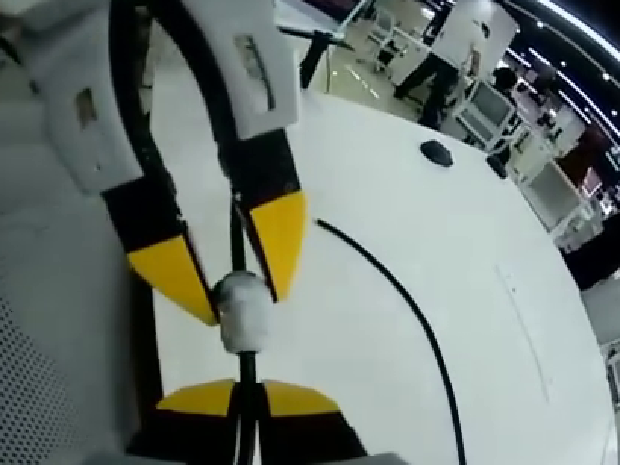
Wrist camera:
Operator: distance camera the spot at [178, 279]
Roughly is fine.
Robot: Around 10 cm
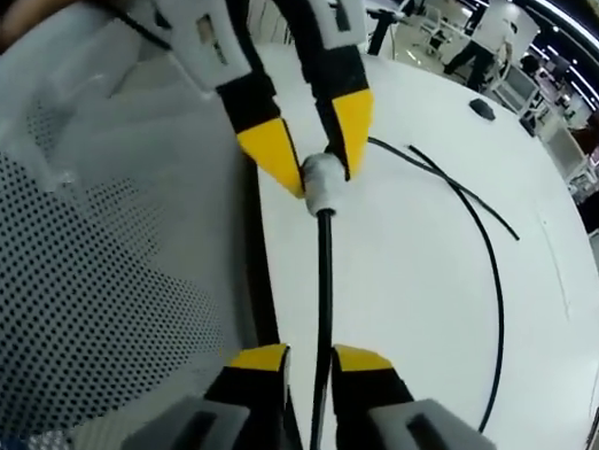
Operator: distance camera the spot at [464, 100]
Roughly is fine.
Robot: Around 49 cm
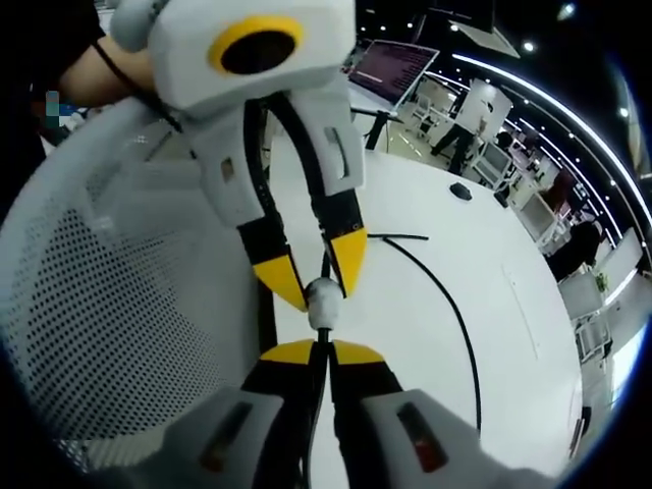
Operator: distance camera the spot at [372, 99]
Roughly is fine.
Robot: Around 52 cm
